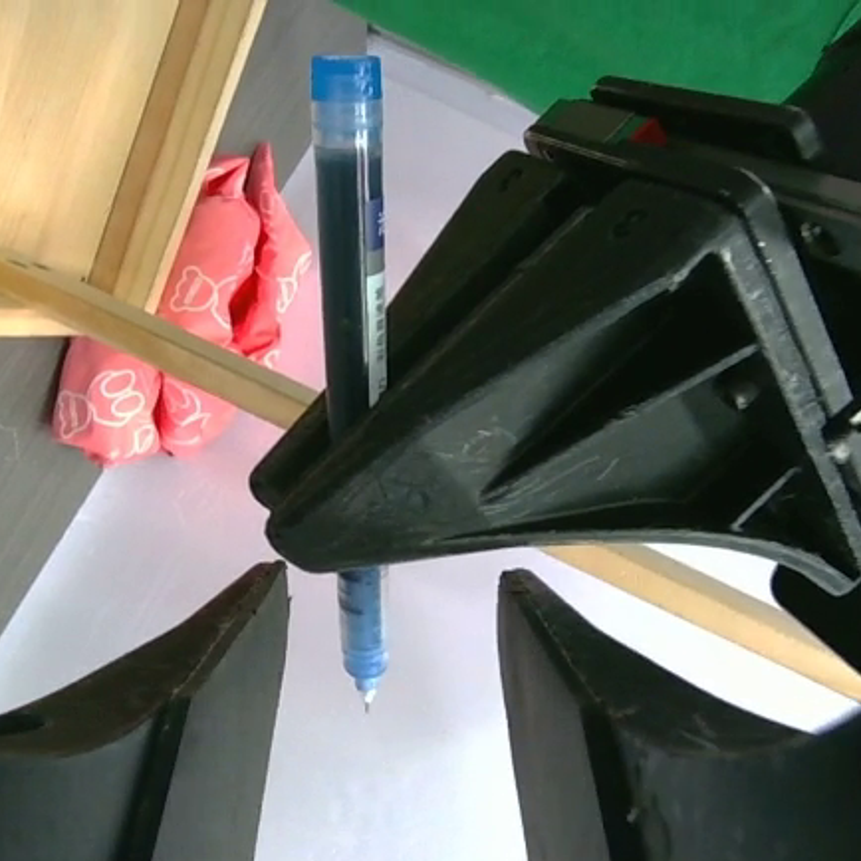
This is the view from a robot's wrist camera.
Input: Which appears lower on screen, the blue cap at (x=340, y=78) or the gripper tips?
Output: The gripper tips.
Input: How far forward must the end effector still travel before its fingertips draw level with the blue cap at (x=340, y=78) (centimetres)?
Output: 2.1
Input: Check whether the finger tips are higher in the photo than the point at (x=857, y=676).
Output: Yes.
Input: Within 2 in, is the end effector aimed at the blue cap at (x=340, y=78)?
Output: No.
